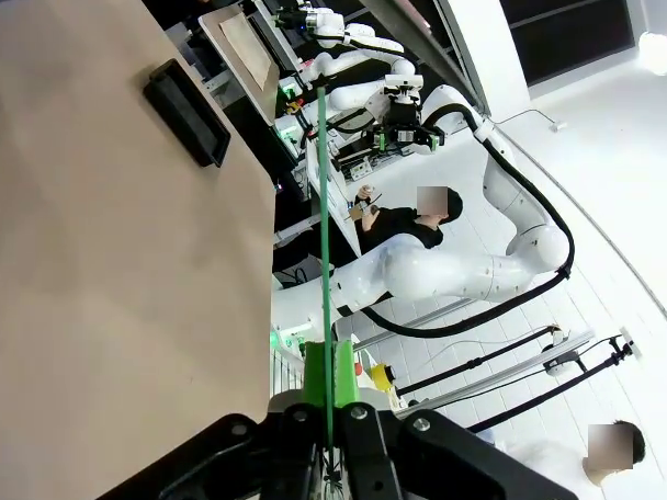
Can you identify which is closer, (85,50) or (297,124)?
(85,50)

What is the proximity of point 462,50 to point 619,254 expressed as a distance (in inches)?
122.55

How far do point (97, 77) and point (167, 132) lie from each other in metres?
0.149

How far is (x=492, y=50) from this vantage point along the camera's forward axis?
4.107m

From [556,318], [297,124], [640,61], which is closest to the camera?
[297,124]

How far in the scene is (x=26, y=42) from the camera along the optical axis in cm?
30.1

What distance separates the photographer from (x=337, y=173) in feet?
9.193

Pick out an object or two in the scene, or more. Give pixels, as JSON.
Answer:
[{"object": "PCB", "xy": [324, 208]}]

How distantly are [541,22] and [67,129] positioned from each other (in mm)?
5320

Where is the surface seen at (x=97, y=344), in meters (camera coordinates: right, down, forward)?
(-0.197, 0.078, 0.285)

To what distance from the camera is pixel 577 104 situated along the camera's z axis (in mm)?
3888

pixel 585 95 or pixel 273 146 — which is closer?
pixel 273 146

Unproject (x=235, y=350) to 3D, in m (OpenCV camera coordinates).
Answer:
(-0.124, 0.126, 0.481)

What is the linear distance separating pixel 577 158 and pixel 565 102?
3.779 feet

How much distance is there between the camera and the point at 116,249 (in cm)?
35.7

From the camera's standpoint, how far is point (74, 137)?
348mm

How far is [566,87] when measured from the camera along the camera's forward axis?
4193 mm

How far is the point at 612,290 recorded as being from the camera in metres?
2.373
